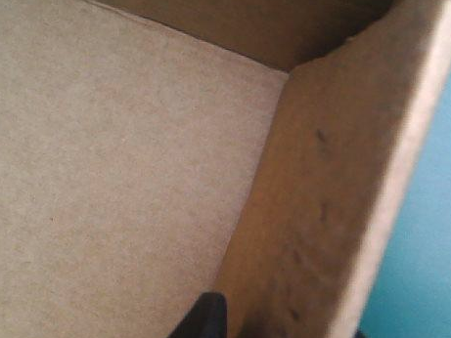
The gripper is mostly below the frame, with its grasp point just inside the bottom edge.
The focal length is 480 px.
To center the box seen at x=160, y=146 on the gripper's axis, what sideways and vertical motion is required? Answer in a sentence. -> The sideways and vertical offset from the gripper's axis to the box seen at x=160, y=146 is 3.8 cm left and 3.0 cm up.
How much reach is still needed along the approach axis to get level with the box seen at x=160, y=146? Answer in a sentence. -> Ignoring sideways offset, the box is ahead of the fingertips along the approach axis by 6.7 cm.
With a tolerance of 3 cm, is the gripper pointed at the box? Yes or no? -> No
